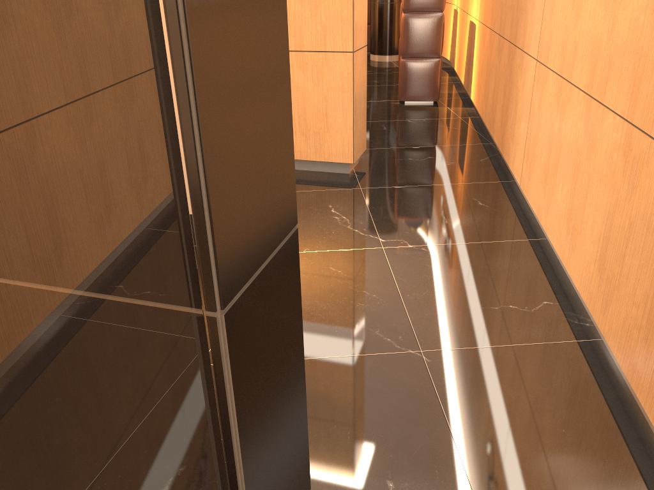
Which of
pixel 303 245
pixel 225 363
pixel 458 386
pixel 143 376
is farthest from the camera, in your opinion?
pixel 303 245

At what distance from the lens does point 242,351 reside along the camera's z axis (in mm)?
1101

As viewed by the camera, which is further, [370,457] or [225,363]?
[370,457]

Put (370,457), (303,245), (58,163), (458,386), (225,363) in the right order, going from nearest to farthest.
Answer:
(58,163), (225,363), (370,457), (458,386), (303,245)

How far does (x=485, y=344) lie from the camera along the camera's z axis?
2444 mm

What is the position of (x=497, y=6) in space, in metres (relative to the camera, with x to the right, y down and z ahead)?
(1.48, -2.08, 4.92)

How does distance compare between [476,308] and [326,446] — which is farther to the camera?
[476,308]

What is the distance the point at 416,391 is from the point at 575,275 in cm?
105

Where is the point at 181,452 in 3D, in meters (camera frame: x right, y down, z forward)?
(-0.23, 0.33, 0.90)

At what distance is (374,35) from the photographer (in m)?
9.71

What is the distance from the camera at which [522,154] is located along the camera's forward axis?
3.82 metres

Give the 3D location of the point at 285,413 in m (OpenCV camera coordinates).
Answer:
(-0.10, 0.42, 1.41)

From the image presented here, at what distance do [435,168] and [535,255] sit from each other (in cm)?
158

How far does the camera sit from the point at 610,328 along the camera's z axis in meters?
2.23

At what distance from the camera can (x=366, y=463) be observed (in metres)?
1.87

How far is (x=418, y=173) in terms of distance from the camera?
4.47 metres

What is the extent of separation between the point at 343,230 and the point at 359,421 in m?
1.66

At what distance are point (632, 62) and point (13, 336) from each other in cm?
226

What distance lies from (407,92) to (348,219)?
3.48 m

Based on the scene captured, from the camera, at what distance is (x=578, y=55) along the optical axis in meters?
2.72

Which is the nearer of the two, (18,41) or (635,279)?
(18,41)

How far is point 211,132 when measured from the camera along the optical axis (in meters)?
0.89

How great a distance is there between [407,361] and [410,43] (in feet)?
16.3
